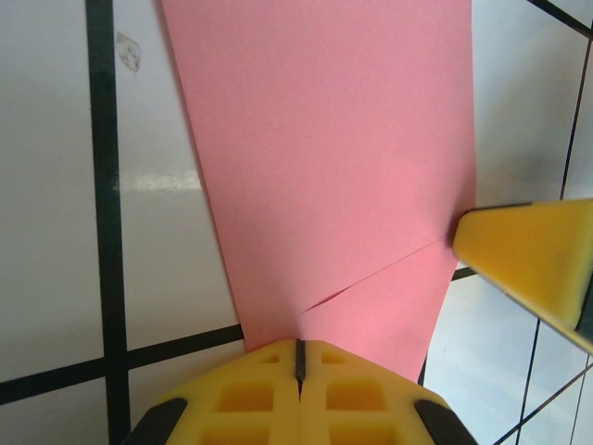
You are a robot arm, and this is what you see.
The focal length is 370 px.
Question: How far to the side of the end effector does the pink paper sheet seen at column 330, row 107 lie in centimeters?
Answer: Looks like 0.7cm right.

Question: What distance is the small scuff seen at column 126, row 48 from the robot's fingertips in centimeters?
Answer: That's about 7.7cm.

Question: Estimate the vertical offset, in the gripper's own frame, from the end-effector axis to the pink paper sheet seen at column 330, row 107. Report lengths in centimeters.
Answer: 5.9cm up in the tool frame.

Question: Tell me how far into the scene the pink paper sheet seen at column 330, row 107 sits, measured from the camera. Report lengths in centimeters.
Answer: Depth: 8.7cm.

